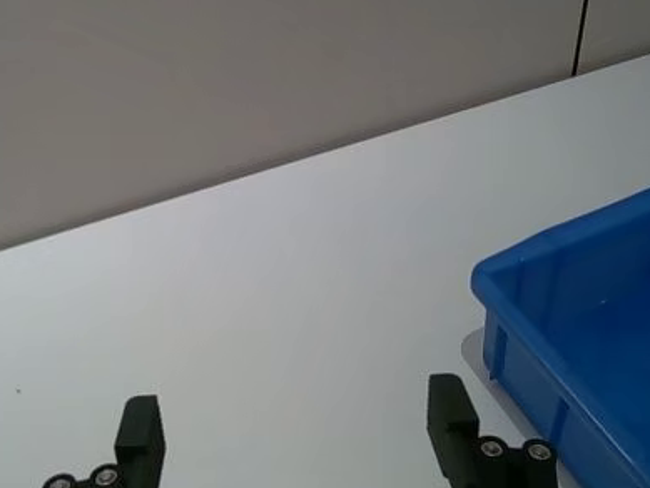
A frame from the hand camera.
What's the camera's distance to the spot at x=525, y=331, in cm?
Its depth is about 31.0 cm.
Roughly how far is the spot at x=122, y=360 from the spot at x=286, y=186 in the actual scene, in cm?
That's roughly 17.8 cm.
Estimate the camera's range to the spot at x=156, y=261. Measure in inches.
About 17.6 in from the camera.
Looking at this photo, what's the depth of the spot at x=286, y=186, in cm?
Roughly 49.5 cm from the viewpoint.
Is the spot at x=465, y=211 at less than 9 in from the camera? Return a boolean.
false
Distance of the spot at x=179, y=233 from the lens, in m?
Roughly 0.463 m from the viewpoint.
